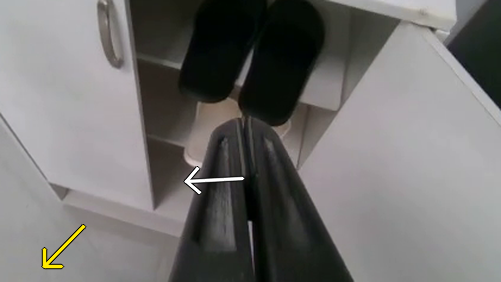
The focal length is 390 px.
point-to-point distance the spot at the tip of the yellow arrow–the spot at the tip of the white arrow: 0.394 m
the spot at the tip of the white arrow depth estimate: 0.904 m
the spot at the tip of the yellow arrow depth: 0.878 m
